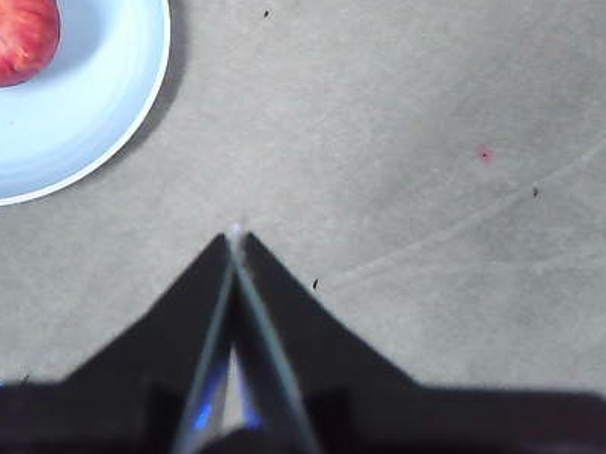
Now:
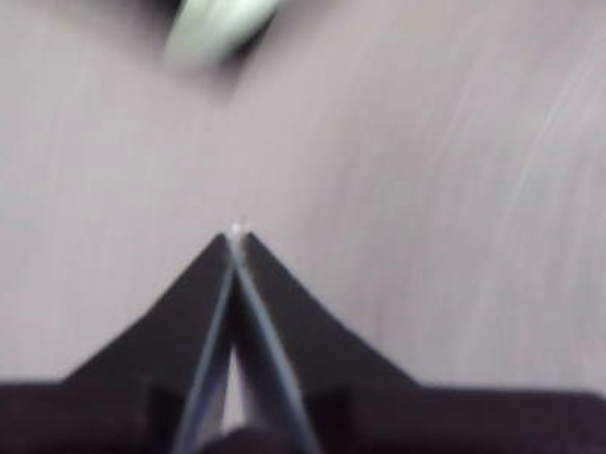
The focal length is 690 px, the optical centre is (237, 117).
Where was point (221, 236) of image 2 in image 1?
on the gripper
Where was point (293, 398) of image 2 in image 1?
on the gripper
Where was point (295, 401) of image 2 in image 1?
on the gripper
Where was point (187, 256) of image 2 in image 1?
[405, 139]
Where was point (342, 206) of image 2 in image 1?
[583, 102]
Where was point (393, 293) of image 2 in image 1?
out of view
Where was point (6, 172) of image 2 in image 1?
[227, 33]
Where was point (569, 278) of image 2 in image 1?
out of view
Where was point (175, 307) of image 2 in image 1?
on the gripper
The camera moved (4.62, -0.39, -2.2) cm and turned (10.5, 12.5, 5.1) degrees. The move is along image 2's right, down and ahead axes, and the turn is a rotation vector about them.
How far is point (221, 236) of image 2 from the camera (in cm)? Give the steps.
Match in image 1: it moves with the camera, so can't triangulate
Depth by eye ≈ 12.8 cm
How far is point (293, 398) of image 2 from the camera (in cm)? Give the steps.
Match in image 1: it moves with the camera, so can't triangulate
Depth by eye ≈ 7.7 cm
